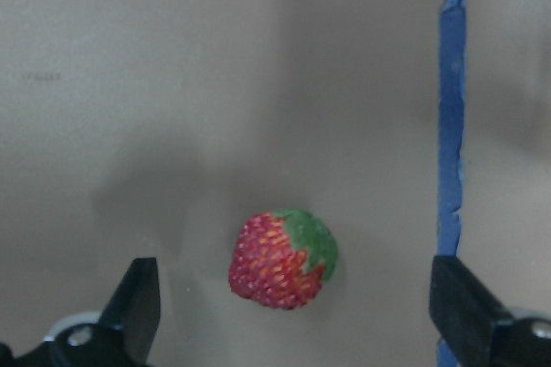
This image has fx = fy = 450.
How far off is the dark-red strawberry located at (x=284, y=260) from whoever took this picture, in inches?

5.4 in

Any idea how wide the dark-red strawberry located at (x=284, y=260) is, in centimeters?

3.2 cm

